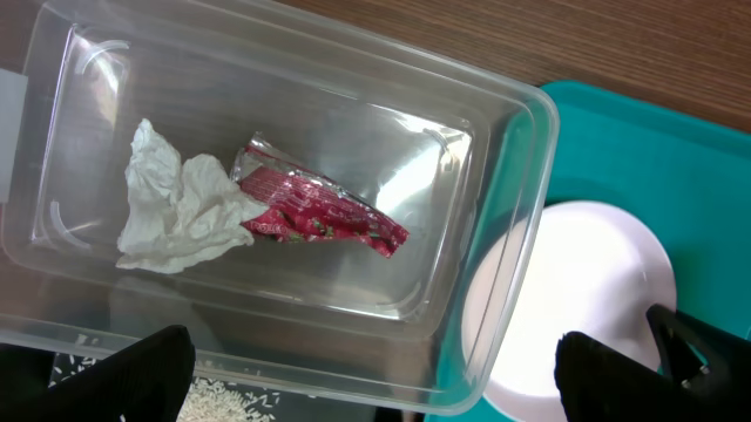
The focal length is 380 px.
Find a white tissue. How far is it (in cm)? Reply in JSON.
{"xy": [191, 206], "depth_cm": 23.8}
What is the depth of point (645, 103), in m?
0.298
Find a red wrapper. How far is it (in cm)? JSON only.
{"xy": [317, 212], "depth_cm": 25.9}
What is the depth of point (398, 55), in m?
0.192
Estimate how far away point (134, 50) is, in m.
0.264
